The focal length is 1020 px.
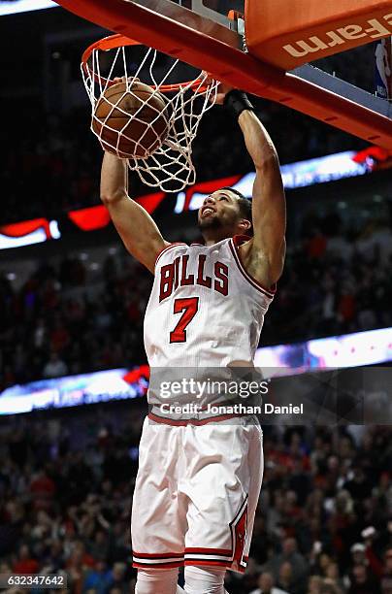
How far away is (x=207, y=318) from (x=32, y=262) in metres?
15.5

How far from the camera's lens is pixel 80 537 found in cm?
1127

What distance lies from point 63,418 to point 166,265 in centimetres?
1120

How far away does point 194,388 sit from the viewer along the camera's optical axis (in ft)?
13.7

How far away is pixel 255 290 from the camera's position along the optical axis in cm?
435

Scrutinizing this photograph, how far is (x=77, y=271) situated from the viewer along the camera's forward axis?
60.1 ft

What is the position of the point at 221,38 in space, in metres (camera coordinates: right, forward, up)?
(0.10, 4.17, 1.05)

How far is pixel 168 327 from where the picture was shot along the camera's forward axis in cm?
427

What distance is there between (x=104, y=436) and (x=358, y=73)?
10.1 metres

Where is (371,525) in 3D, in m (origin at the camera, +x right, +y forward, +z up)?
(1.64, 9.59, -2.14)

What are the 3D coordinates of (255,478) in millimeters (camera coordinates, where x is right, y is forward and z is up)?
(244, 4191, -745)

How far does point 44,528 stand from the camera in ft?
38.3

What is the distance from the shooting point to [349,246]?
54.3 feet

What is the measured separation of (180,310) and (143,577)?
3.60ft

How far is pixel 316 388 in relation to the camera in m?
8.46

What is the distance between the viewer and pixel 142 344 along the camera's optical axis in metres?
15.7

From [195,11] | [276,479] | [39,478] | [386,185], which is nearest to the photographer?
[195,11]

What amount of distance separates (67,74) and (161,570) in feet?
52.8

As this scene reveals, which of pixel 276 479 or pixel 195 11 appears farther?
pixel 276 479

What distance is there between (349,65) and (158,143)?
968mm

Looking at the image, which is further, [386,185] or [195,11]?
[386,185]

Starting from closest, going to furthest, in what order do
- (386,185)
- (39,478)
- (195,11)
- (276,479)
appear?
(195,11) → (276,479) → (39,478) → (386,185)

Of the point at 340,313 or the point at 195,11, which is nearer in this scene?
the point at 195,11
